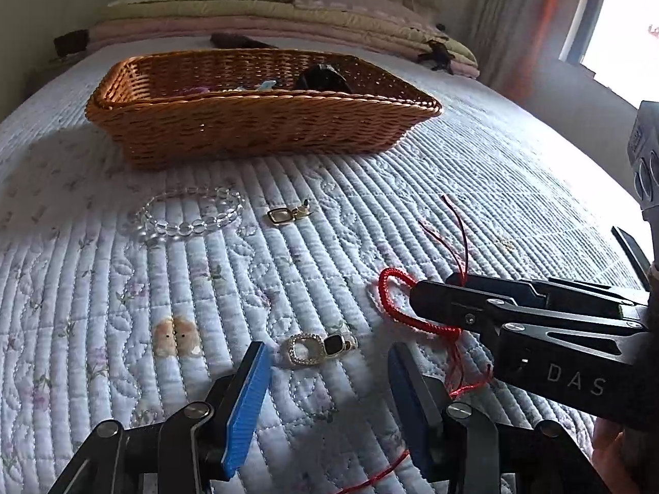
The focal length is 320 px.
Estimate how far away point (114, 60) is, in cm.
47.9
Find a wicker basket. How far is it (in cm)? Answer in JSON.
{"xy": [146, 103], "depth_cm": 14.2}
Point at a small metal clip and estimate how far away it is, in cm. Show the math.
Position in the image: (280, 216)
Endpoints: (269, 219), (309, 207)
Size in the image = √((309 - 269)² + (219 - 207)²) = 42 px
True size ≈ 2.7 cm
Depth = focal length × true size / size in the image = 320 × 2.7 / 42 = 20.6 cm
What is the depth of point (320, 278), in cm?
16.5
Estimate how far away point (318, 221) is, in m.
0.197
